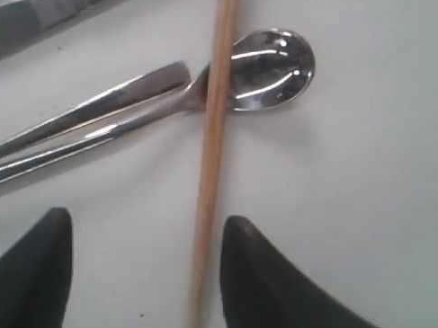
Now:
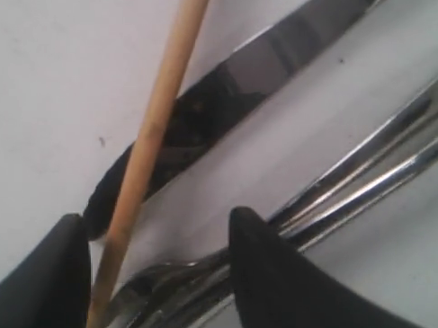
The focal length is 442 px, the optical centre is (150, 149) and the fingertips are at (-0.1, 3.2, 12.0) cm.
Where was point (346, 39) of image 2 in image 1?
[65, 32]
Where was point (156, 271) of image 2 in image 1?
out of view
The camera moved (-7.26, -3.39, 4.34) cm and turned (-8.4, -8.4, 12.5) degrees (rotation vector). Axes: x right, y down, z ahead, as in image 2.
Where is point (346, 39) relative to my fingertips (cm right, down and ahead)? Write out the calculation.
Match in image 1: (65, 32)
Lens distortion: small
With the camera's turn undone = (65, 32) rotated by (8.4, 8.4, -12.5) degrees = (97, -22)
Disparity in x = 97 − 346 = -249 px
Pixels from centre = 97 − 150 = -53 px
Depth = (focal length × move right − pixels from centre × move ahead) / disparity = (442 × (-7.26) − (-53) × 4.34) / (-249) = (-3208.92 − (-230.02)) / (-249) = -2978.9 / (-249) = 12.0 cm
Right of the camera = (x − centre x) × depth / focal length = (346 − 150) × 12.0 / 442 = 5.3 cm
Down from the camera = (y − centre y) × depth / focal length = (39 − 149) × 12.0 / 442 = -3.0 cm
Offset = (right, down, depth) − fingertips = (5.3, -3.0, 12.0) − (-0.1, 3.2, 12.0) = (5.4, -6.2, 0.0) cm
Is that point where the fingertips would close? no
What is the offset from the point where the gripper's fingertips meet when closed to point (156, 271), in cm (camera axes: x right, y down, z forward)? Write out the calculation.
Match in image 1: out of view, so can't triangulate
Depth by eye ≈ 13.6 cm
Right of the camera = (x − centre x) × depth / focal length = (156 − 150) × 13.6 / 442 = 0.2 cm
Down from the camera = (y − centre y) × depth / focal length = (271 − 149) × 13.6 / 442 = 3.8 cm
Offset = (right, down, depth) − fingertips = (0.2, 3.8, 13.6) − (-0.1, 3.2, 12.0) = (0.3, 0.6, 1.6) cm
Is that point where the fingertips would close? maybe
